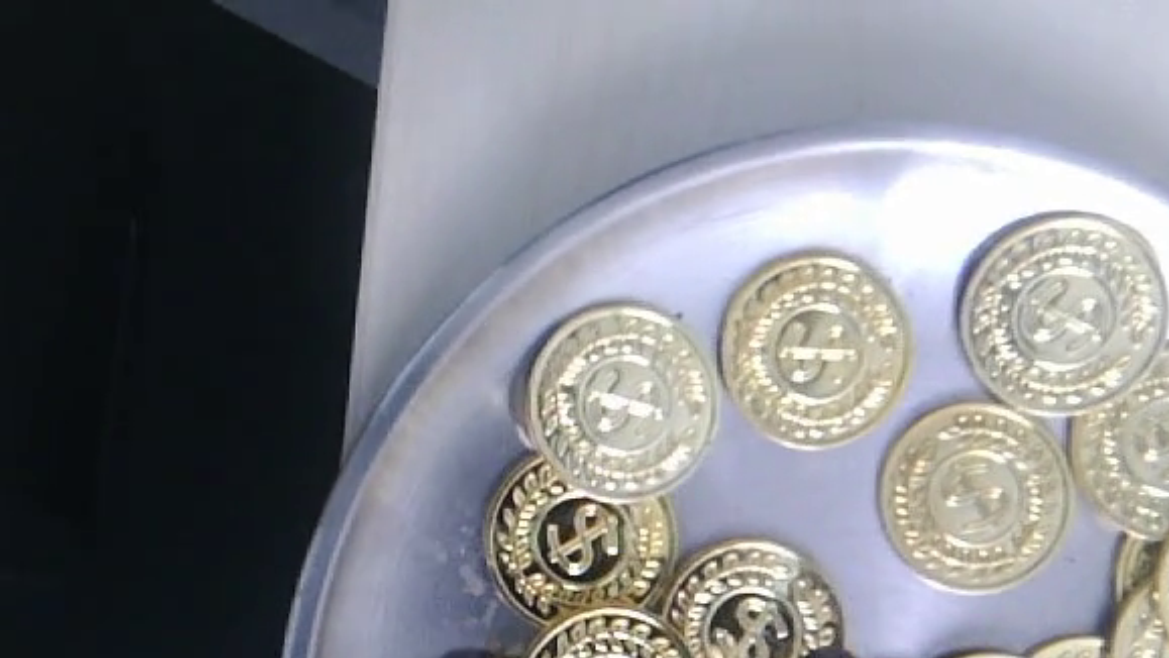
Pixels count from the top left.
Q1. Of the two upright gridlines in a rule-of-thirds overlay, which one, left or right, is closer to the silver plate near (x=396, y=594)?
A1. left

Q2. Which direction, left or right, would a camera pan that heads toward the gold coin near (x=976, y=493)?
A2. right

